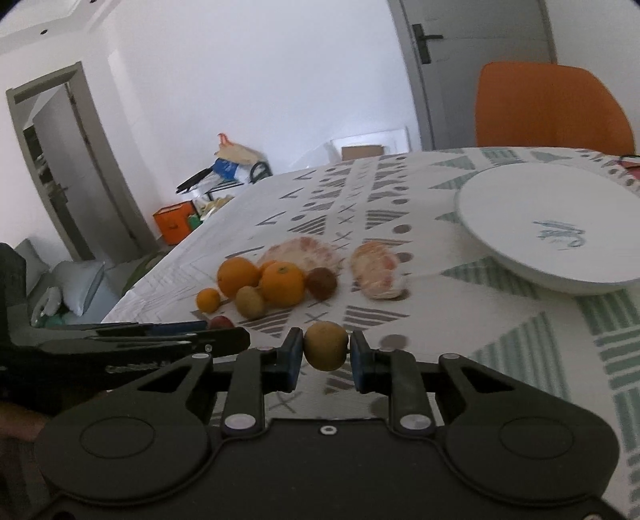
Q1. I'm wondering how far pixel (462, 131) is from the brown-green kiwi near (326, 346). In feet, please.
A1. 5.6 ft

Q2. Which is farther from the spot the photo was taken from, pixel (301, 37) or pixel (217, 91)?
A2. pixel (217, 91)

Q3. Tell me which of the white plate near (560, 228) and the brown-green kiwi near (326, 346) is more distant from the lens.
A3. the white plate

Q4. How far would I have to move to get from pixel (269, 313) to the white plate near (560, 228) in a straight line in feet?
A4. 0.9 ft

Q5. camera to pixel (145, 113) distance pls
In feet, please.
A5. 6.2 ft

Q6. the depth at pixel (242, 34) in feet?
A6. 4.6 ft

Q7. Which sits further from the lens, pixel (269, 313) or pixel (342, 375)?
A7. pixel (269, 313)

